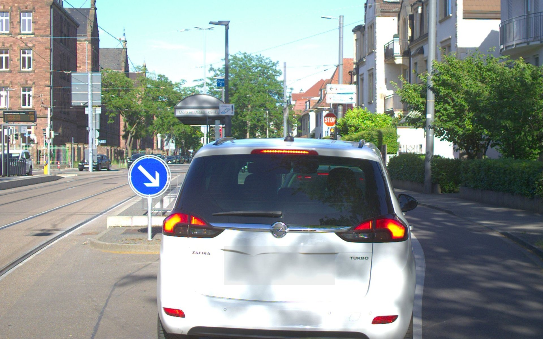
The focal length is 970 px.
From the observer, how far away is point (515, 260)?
14.6 m

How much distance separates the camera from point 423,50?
205 feet

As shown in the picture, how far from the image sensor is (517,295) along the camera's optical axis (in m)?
11.1

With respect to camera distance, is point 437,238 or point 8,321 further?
point 437,238

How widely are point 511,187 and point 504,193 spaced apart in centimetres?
90

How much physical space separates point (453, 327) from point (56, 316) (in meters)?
3.66

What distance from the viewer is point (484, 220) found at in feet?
74.5

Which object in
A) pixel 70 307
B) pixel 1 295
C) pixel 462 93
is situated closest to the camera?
pixel 70 307

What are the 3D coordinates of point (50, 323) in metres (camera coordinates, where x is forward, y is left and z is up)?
(8.63, 1.96, -1.40)

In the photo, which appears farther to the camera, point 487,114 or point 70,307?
point 487,114

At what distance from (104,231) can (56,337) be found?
1055 cm

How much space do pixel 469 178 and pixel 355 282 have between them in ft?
93.8

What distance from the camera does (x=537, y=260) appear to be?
48.3 feet

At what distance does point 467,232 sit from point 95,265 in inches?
351

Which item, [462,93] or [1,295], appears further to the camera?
[462,93]

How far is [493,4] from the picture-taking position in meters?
49.5

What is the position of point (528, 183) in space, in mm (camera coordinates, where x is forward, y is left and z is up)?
(24864, -6647, -442)

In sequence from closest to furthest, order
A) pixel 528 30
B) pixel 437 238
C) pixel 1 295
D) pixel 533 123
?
pixel 1 295, pixel 437 238, pixel 533 123, pixel 528 30

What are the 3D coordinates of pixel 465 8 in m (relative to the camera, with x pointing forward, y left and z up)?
(49.61, -10.03, 8.00)

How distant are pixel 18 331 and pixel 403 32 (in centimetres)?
6046

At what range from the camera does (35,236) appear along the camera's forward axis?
57.2ft

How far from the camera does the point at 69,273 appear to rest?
40.0 ft

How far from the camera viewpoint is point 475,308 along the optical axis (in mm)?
10069
